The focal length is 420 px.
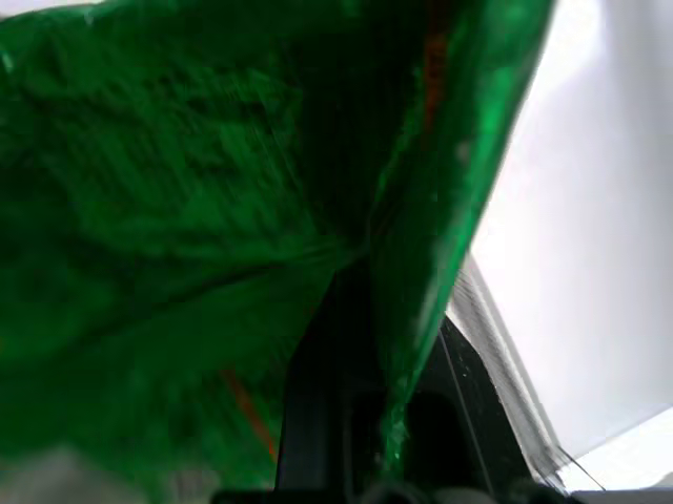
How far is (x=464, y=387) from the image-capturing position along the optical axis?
0.205ft

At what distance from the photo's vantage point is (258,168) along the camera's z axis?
0.115 m

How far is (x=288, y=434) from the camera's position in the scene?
0.196 feet

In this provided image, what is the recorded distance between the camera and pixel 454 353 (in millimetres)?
67

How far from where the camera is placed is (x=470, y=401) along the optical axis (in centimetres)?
6.2

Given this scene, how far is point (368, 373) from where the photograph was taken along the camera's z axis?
0.204ft

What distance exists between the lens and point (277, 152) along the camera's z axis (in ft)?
0.367

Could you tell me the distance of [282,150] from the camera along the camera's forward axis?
111 millimetres

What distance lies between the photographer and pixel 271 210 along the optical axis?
0.390 ft
